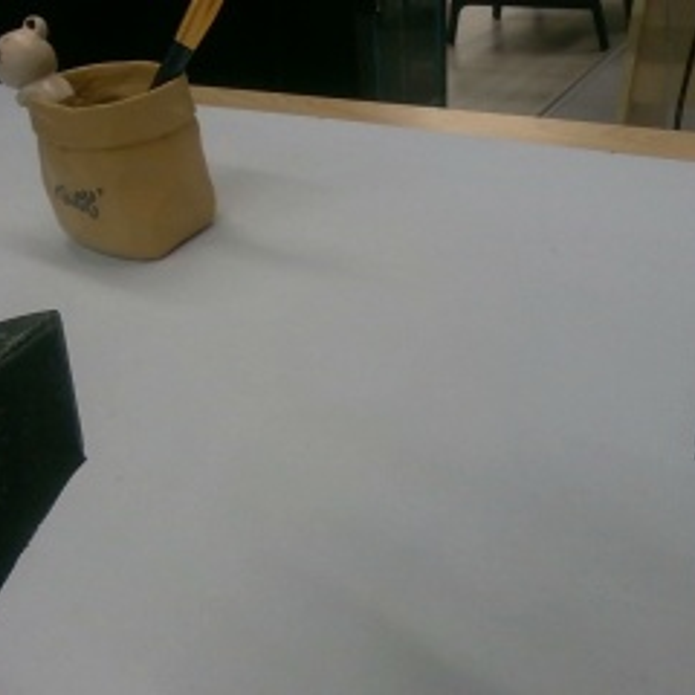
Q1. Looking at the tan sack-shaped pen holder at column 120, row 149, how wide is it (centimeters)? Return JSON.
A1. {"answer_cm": 7.7}

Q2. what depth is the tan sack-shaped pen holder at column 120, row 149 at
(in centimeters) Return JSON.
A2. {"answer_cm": 27.8}

